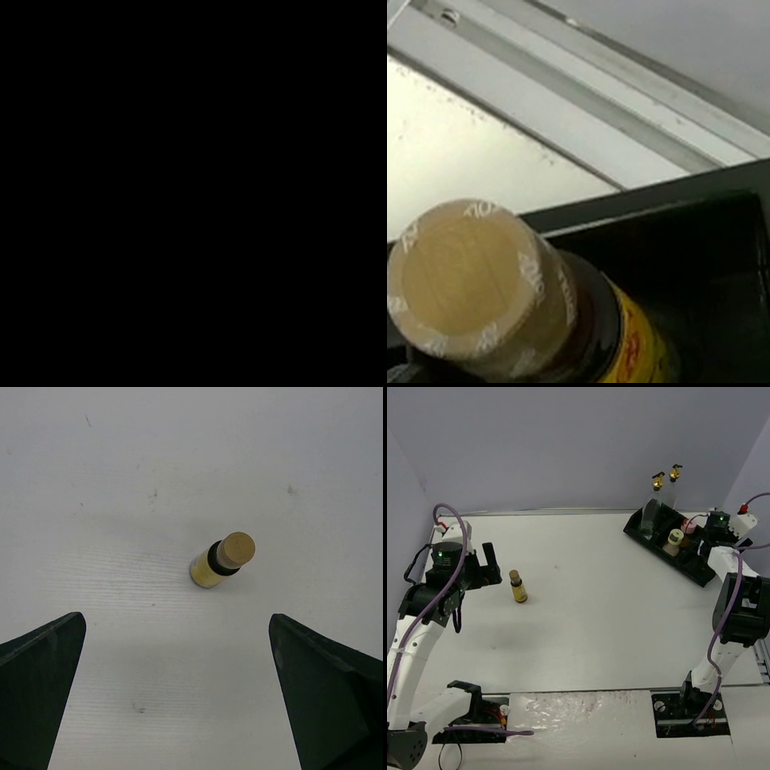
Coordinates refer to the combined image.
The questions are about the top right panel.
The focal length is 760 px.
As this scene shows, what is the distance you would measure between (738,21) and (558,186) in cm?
9.2

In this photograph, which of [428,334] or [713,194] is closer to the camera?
[428,334]

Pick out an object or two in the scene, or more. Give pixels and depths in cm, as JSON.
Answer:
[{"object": "amber bottle", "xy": [533, 320], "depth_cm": 12.6}]

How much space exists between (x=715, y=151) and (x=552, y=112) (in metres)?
0.073

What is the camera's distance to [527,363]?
0.136 metres

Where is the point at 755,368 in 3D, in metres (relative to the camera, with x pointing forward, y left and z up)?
(0.257, -0.062, -0.062)

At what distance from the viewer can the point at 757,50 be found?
0.287 m

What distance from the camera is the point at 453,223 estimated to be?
0.131m

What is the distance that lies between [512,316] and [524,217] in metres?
0.093

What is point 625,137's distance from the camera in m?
0.323

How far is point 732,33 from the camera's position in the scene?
0.287 m

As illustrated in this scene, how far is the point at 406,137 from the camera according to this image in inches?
12.93

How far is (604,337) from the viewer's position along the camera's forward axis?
164mm

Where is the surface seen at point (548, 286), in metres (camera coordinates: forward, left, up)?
(0.130, 0.005, -0.016)

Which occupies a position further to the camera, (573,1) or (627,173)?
(573,1)

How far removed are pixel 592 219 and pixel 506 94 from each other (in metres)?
0.147

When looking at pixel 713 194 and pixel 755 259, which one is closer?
pixel 713 194

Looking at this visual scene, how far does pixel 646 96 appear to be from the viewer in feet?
1.084
